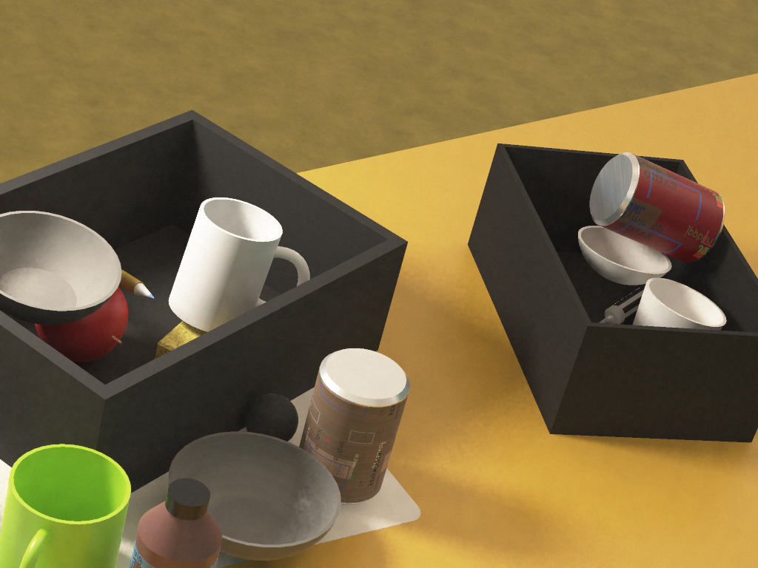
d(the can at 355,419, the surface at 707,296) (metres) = 0.5
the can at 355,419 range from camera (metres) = 1.5
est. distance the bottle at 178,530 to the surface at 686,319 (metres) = 0.6
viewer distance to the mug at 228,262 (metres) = 1.6
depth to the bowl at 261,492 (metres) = 1.6
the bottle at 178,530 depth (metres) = 1.4
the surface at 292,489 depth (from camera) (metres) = 1.6
